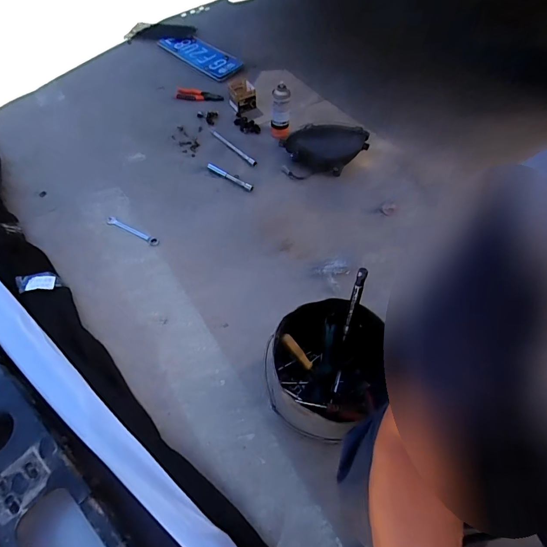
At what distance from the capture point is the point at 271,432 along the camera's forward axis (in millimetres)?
739

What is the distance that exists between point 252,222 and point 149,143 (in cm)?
54.2

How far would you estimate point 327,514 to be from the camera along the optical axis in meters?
0.677

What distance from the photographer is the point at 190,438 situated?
2.395 ft

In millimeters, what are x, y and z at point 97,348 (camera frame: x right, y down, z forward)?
(-401, 169, 800)

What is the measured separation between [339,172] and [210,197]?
419 mm

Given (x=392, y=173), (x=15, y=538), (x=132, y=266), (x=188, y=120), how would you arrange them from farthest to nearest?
(x=188, y=120) → (x=392, y=173) → (x=132, y=266) → (x=15, y=538)

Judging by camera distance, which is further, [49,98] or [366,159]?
[49,98]

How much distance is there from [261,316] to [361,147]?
0.634 meters

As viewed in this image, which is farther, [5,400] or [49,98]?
[49,98]

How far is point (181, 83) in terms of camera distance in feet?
4.521

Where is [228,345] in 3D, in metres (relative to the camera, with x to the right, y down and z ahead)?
(-0.107, 0.172, 0.842)

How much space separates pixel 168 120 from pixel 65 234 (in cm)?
56.5

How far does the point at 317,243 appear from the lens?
98.6 cm

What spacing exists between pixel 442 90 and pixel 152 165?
1.110m

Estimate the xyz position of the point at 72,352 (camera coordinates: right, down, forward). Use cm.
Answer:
(-43.5, 16.9, 75.8)

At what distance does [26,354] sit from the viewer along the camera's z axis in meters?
0.751

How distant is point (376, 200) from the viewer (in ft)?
3.527

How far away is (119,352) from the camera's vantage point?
811 mm

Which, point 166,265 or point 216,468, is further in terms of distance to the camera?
point 166,265

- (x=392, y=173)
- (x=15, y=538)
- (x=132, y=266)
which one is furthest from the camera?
(x=392, y=173)

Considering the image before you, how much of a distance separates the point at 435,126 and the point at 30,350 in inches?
56.40

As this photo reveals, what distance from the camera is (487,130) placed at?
1.275 m
